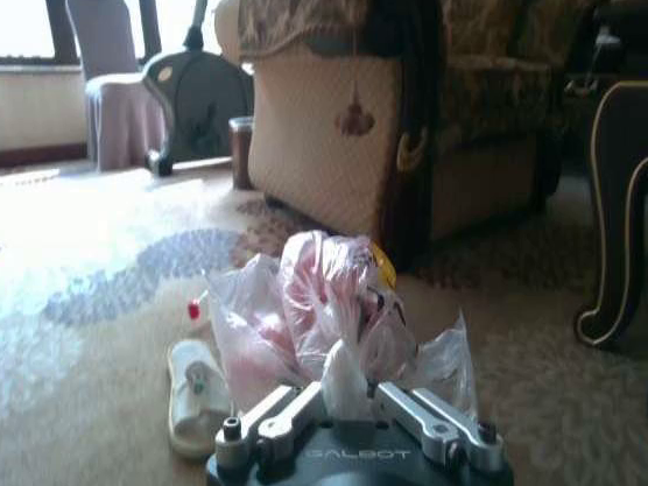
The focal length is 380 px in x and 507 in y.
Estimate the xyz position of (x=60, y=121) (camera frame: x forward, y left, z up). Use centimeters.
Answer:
(267.6, 185.1, 63.7)

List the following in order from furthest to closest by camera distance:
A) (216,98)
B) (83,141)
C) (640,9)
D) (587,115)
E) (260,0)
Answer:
(83,141), (216,98), (260,0), (587,115), (640,9)

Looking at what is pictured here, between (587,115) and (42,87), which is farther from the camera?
(42,87)

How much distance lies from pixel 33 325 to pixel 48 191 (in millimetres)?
1327

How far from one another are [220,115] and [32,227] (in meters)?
1.23

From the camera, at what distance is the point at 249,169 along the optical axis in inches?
66.50

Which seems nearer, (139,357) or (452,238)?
(139,357)

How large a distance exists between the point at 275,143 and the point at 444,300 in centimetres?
83.6

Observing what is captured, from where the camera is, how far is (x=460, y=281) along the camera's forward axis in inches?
41.51

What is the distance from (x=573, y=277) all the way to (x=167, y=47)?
312.4 centimetres

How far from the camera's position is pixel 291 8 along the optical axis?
41.05 inches

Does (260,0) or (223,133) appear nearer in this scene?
(260,0)

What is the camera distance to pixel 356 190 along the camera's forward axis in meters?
1.12

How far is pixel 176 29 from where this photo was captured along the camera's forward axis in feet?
10.33

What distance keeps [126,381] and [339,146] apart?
755 millimetres

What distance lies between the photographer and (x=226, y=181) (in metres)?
2.08

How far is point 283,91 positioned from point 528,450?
46.80 inches

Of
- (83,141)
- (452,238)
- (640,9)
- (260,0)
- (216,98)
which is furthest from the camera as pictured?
(83,141)

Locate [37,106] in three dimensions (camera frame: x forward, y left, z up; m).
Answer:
(2.594, 1.944, 0.694)

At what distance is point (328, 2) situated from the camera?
910 millimetres

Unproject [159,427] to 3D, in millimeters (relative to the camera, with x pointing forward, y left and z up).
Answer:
(639, 279, -234)

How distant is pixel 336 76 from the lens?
3.825 ft

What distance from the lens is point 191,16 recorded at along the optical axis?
236.4 cm
